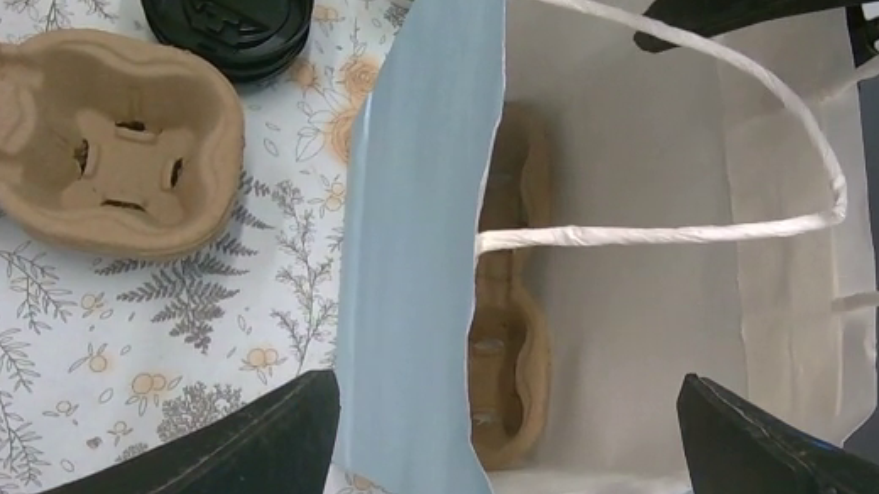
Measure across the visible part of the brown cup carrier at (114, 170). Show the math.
Physical size ≈ 10.9 cm
Endpoints: (114, 34), (114, 254)
Apparent size = 254 - 34 = 220 px
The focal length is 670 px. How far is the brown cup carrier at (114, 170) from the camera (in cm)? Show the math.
Distance = focal length * physical size / apparent size = 670 * 10.9 / 220 = 33.2 cm
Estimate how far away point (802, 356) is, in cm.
22.4
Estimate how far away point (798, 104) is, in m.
0.191
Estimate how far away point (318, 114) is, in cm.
42.1
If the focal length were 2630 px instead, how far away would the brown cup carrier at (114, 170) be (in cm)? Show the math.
Distance = focal length * physical size / apparent size = 2630 * 10.9 / 220 = 130.3 cm
